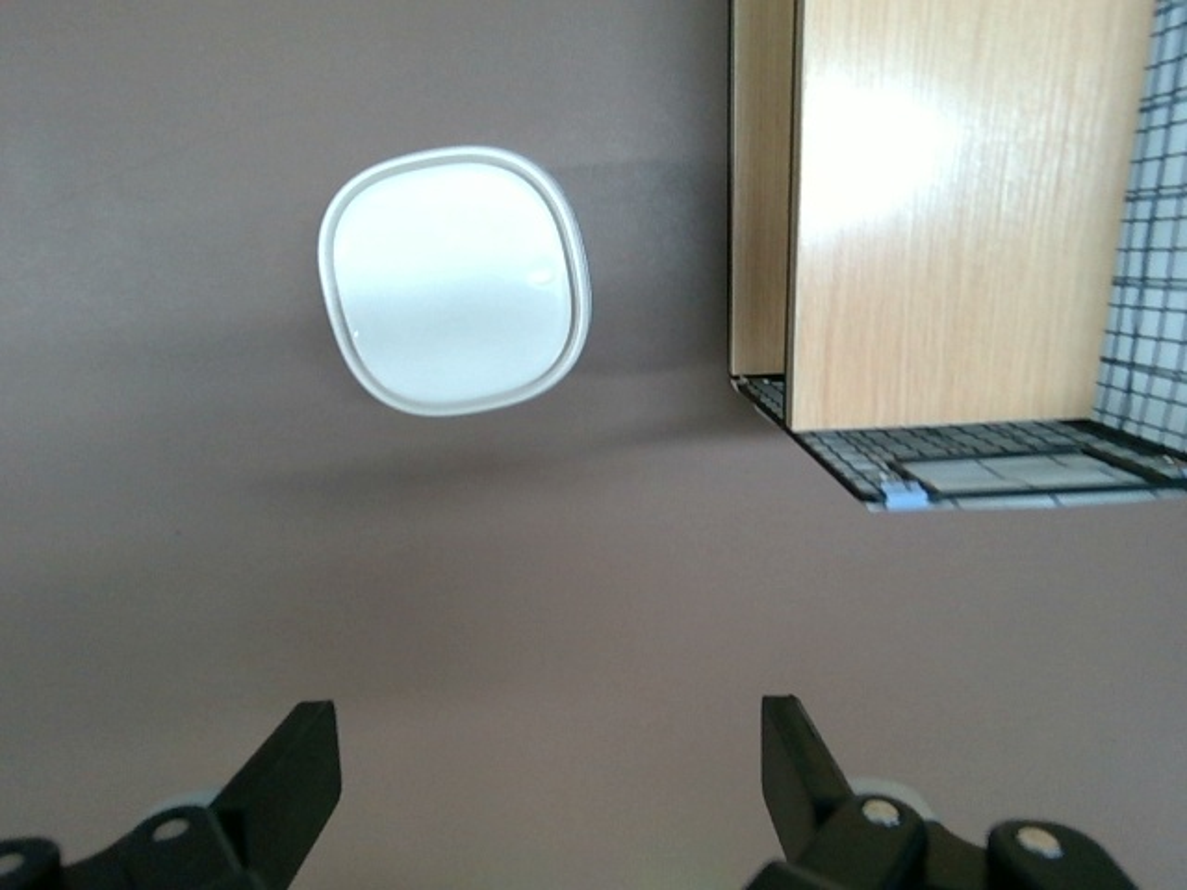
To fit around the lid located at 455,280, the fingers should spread 131 millimetres.
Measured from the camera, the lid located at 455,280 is 356 millimetres away.
